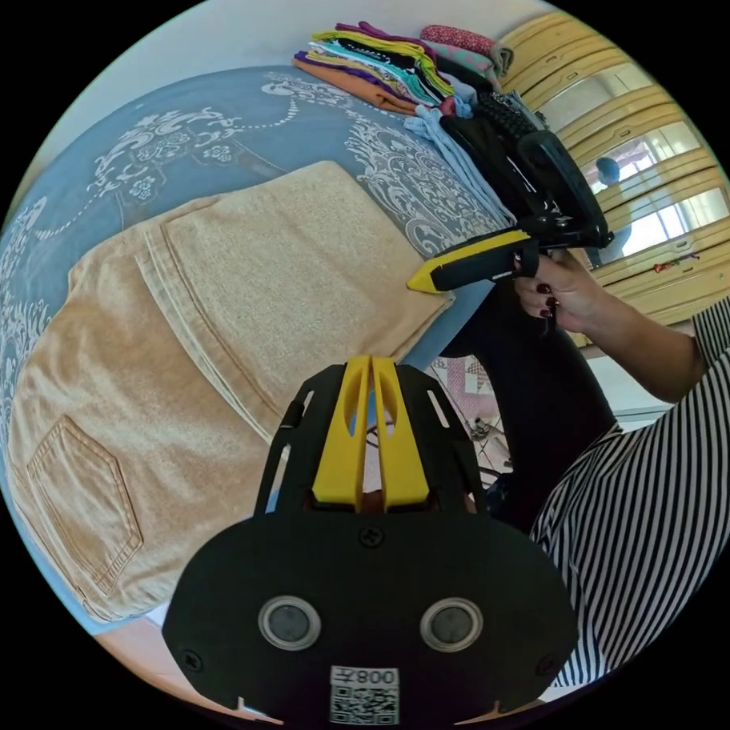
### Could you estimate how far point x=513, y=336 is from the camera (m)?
0.431 m.

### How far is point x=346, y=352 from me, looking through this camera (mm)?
269 mm.

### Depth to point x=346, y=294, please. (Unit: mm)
284 mm.

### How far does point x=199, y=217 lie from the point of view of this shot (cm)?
21.4 cm.

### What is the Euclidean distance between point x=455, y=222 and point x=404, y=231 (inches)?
6.9 in.

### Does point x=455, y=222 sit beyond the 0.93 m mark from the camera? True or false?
False.

